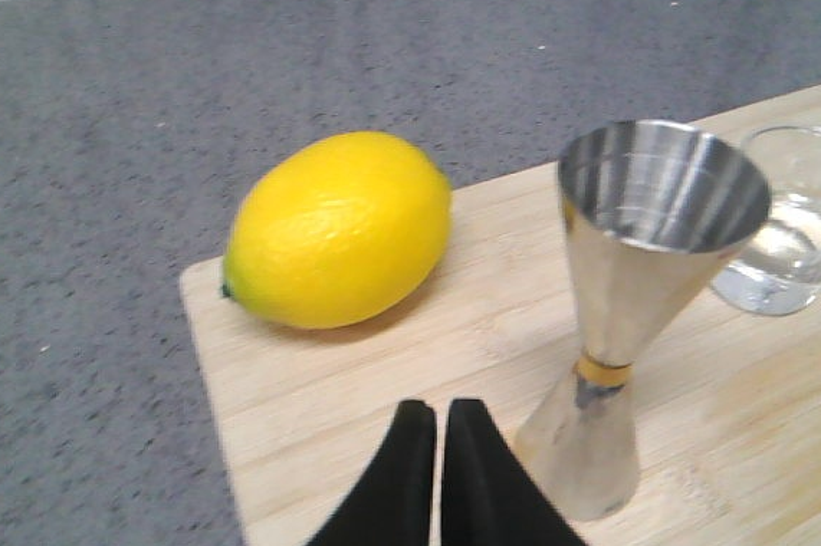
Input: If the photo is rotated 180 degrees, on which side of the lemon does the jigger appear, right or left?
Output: left
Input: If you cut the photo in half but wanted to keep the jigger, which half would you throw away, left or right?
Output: left
